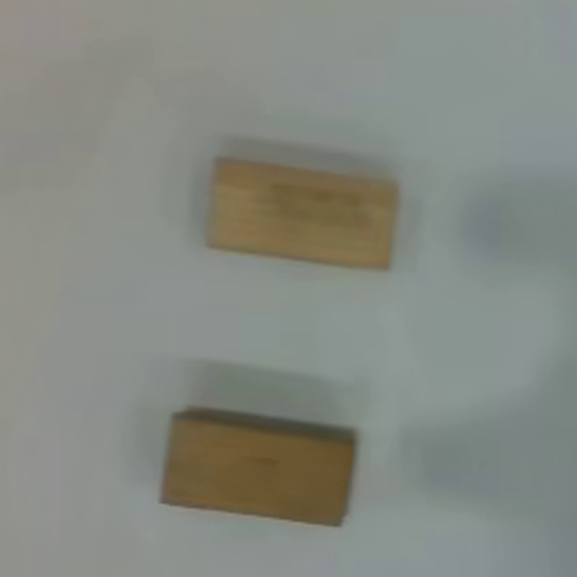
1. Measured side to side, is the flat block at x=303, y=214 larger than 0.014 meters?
yes
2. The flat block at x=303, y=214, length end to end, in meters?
approximately 0.064 meters
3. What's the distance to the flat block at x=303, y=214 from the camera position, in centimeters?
approximately 47.6 centimeters
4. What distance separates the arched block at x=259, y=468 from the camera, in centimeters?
approximately 46.6 centimeters
